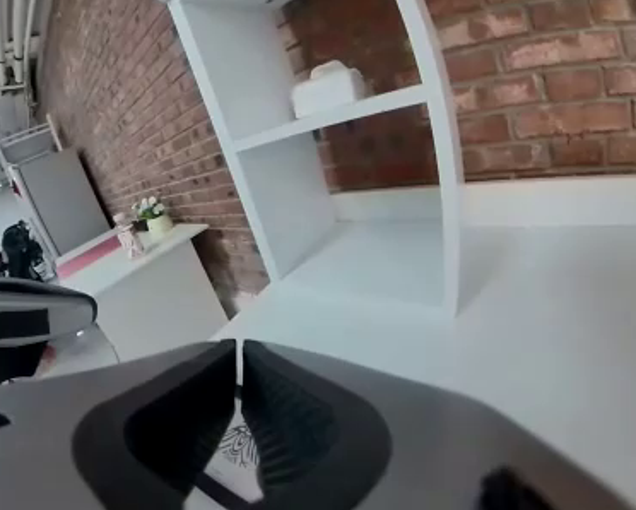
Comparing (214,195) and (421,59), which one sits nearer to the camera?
(421,59)

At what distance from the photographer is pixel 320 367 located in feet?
0.305

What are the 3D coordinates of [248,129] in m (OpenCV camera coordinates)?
(-0.100, -0.194, 0.357)

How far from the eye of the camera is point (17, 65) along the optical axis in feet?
2.906

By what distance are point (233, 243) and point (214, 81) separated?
77.7 cm

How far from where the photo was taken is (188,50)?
268 millimetres

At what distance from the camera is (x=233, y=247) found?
1.027 m

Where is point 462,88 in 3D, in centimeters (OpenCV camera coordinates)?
(28.7, -28.9, 41.8)

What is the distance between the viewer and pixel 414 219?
520mm

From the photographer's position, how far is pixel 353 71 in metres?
0.339

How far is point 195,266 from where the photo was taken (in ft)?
3.163

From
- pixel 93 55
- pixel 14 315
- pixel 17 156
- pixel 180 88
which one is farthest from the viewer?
pixel 17 156

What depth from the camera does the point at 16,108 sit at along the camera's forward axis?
1.389 meters

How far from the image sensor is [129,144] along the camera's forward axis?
102.2 cm

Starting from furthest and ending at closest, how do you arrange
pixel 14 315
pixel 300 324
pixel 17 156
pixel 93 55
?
pixel 17 156, pixel 93 55, pixel 300 324, pixel 14 315

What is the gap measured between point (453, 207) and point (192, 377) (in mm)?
258

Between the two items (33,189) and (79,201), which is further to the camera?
(79,201)

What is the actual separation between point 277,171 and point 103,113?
56.20 inches

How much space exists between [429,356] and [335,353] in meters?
0.106

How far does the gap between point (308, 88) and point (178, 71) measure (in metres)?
0.638

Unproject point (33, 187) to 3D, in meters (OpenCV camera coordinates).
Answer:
(-2.064, -0.435, 1.113)

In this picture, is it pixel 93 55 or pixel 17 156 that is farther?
pixel 17 156

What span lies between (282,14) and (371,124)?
329 millimetres
